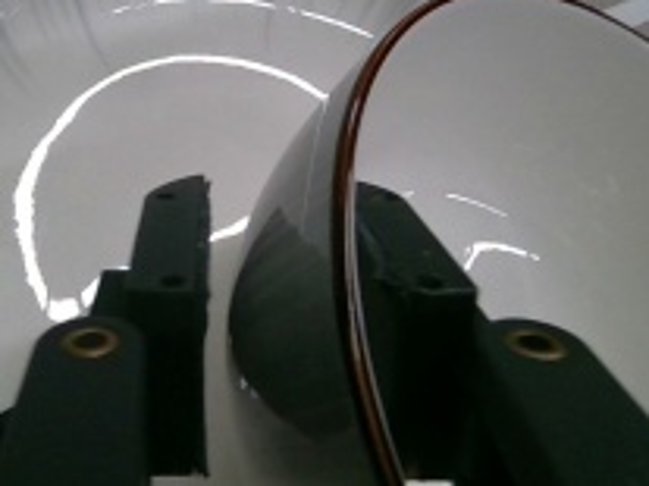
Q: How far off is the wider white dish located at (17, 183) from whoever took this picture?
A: Seen from the camera, the wider white dish located at (17, 183) lies at a depth of 4.8in.
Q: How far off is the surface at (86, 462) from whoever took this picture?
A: Seen from the camera, the surface at (86, 462) lies at a depth of 2.1in.
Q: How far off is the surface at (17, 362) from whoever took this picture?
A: Seen from the camera, the surface at (17, 362) lies at a depth of 4.5in.
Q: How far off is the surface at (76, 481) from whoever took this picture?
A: Seen from the camera, the surface at (76, 481) lies at a depth of 2.1in.
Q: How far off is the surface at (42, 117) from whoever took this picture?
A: Seen from the camera, the surface at (42, 117) lies at a depth of 5.0in.
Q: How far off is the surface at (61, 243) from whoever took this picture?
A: Seen from the camera, the surface at (61, 243) lies at a depth of 4.9in.
